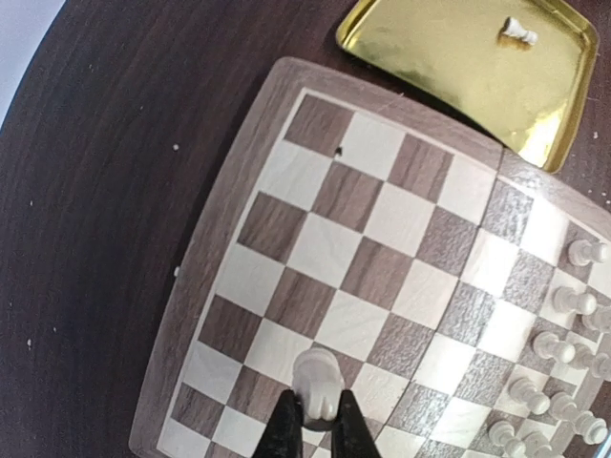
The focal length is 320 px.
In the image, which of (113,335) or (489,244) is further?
(113,335)

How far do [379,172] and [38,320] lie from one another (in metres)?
0.321

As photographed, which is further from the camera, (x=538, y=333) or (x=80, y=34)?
(x=80, y=34)

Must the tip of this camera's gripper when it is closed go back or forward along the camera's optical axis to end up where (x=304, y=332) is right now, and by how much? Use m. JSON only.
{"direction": "forward", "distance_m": 0.072}

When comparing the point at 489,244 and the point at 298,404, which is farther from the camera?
the point at 489,244

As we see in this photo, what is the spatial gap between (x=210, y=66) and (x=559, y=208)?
0.257 metres

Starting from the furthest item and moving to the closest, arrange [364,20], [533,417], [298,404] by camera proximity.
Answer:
[364,20]
[533,417]
[298,404]

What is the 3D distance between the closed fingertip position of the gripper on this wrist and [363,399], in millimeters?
81

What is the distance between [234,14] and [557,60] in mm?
262

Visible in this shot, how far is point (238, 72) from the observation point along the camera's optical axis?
207 mm

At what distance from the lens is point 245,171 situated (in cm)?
17.0

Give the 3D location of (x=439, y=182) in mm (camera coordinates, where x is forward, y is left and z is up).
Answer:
(161, -67, 30)

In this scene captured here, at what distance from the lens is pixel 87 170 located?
0.219 metres

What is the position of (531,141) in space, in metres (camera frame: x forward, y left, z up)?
(0.179, -0.148, 0.066)

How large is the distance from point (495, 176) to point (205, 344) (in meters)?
0.188

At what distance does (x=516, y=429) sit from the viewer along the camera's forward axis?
0.150 m

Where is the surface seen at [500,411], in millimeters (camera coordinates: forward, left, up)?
(152, -112, -104)

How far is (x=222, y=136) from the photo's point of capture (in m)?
0.205

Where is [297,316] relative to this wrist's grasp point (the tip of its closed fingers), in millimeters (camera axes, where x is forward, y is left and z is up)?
(73, 10, 12)

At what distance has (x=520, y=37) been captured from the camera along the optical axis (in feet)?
0.597

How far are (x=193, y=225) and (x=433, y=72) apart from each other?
19.3 centimetres

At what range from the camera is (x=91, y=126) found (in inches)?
8.72

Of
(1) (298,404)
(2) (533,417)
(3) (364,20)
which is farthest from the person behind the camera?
(3) (364,20)

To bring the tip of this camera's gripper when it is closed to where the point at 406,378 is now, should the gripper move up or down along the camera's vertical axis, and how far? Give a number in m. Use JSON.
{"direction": "down", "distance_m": 0.023}

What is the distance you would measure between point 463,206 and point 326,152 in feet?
0.260

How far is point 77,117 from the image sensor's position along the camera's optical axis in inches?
8.85

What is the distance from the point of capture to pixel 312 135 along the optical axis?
0.168m
